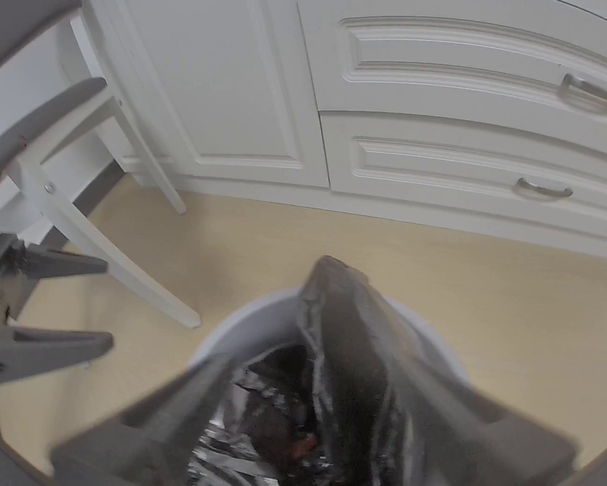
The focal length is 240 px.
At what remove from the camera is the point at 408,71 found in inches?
10.27

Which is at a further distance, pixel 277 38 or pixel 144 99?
pixel 144 99

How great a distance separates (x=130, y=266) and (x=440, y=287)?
1.713 feet

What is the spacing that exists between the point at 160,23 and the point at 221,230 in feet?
1.57

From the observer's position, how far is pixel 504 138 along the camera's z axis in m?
0.28

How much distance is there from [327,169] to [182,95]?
13.42 inches

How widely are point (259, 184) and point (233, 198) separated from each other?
0.433 feet

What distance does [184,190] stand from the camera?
74.6cm

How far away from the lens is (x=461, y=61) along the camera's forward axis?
221 mm

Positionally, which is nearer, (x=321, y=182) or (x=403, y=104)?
(x=403, y=104)

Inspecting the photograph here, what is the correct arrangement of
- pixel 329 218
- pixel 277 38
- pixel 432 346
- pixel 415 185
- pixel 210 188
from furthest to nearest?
pixel 210 188 → pixel 329 218 → pixel 415 185 → pixel 277 38 → pixel 432 346

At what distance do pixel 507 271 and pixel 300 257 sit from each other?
43.4 cm

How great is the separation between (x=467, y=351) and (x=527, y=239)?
0.947 feet

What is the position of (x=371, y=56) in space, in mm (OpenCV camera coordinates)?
(89, -243, 262)

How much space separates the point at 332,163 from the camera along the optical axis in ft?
1.47

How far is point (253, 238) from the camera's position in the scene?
1.899 ft

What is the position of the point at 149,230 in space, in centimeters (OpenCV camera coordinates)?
(-47.8, -3.3, 68.1)

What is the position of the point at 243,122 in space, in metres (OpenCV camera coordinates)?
(-0.119, -0.234, 0.438)

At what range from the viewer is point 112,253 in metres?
0.28

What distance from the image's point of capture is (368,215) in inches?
21.72

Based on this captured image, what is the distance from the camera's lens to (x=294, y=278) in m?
0.50

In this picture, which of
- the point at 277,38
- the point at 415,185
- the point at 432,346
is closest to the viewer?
the point at 432,346
